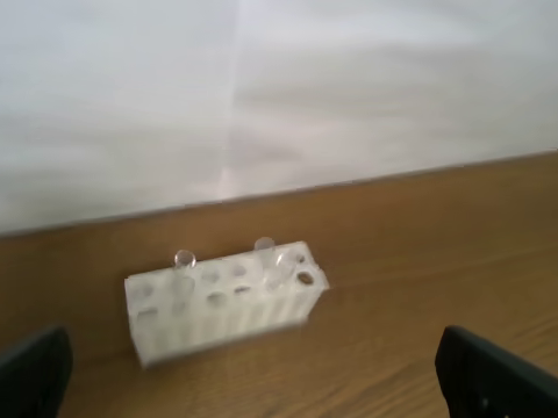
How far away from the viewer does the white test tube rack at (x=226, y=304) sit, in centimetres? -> 33.2 centimetres
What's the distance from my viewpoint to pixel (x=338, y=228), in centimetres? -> 52.1 centimetres
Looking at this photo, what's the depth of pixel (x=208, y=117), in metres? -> 0.394 metres
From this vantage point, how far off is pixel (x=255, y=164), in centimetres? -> 47.7 centimetres
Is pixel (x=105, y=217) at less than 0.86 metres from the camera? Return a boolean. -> True
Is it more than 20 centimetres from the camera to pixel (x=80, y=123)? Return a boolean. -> True
